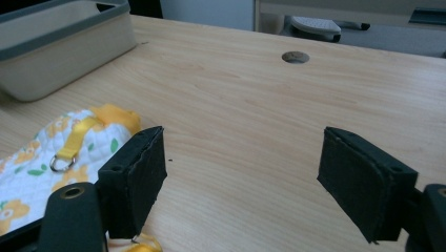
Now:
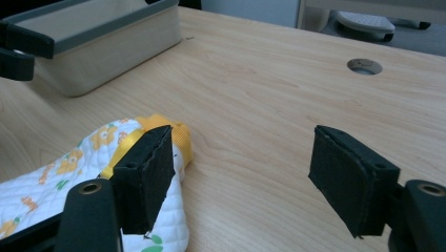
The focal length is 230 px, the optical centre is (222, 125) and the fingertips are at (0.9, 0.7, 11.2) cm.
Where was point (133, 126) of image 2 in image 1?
[85, 114]
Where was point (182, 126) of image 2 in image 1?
[133, 114]
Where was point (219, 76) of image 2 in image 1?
[171, 73]
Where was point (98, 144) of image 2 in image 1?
[53, 132]
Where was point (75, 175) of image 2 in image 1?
[32, 161]
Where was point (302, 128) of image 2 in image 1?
[240, 109]
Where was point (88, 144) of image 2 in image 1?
[44, 134]
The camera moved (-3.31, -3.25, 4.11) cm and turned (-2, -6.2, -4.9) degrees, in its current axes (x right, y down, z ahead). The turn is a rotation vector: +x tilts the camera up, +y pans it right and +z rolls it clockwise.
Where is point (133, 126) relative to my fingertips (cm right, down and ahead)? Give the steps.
In image 1: (85, 114)
Lens distortion: small
Without the rotation = (85, 114) rotated by (2, 6.2, 4.9) degrees = (118, 97)
Disparity in y = 97 − 126 = -29 px
Pixels from centre = 97 − 125 = -28 px
Depth = (focal length × move down − pixels from centre × move ahead) ÷ disparity = (230 × (-3.25) − (-28) × 4.11) ÷ (-29) = (-747.5 − (-115.08)) ÷ (-29) = -632.42 ÷ (-29) = 21.8 cm
Right of the camera = (x − centre x) × depth ÷ focal length = (133 − 222) × 21.8 ÷ 230 = -8.4 cm
Down from the camera = (y − centre y) × depth ÷ focal length = (126 − 125) × 21.8 ÷ 230 = 0.1 cm
Offset = (right, down, depth) − fingertips = (-8.4, 0.1, 21.8) − (0.9, 0.7, 11.2) = (-9.3, -0.6, 10.6) cm
Between the fingers? no
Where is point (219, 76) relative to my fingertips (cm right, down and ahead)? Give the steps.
In image 1: (171, 73)
Lens distortion: small
Without the rotation = (171, 73) rotated by (2, 6.2, 4.9) degrees = (201, 62)
Disparity in x = 201 − 219 = -18 px
Pixels from centre = 201 − 222 = -21 px
Depth = (focal length × move right − pixels from centre × move ahead) ÷ disparity = (230 × (-3.31) − (-21) × 4.11) ÷ (-18) = (-761.3 − (-86.31)) ÷ (-18) = -674.99 ÷ (-18) = 37.5 cm
Right of the camera = (x − centre x) × depth ÷ focal length = (219 − 222) × 37.5 ÷ 230 = -0.5 cm
Down from the camera = (y − centre y) × depth ÷ focal length = (76 − 125) × 37.5 ÷ 230 = -8.0 cm
Offset = (right, down, depth) − fingertips = (-0.5, -8.0, 37.5) − (0.9, 0.7, 11.2) = (-1.4, -8.7, 26.3) cm
Between the fingers? no
